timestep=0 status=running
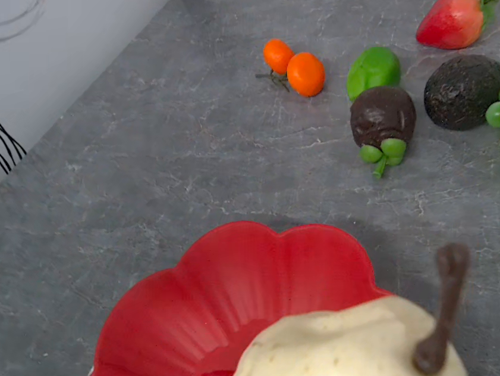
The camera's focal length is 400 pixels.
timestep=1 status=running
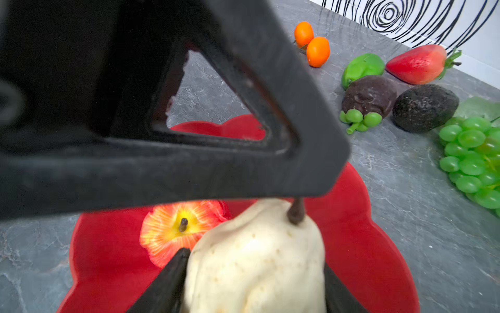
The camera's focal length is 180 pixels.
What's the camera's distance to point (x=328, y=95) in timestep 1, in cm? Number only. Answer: 29.0
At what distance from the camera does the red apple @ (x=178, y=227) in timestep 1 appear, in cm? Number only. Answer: 12.3
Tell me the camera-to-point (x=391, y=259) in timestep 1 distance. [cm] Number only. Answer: 13.5
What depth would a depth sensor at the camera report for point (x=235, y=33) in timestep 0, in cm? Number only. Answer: 60.3
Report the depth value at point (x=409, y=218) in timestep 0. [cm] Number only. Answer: 32.2
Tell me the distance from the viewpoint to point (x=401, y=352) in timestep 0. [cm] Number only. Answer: 6.8
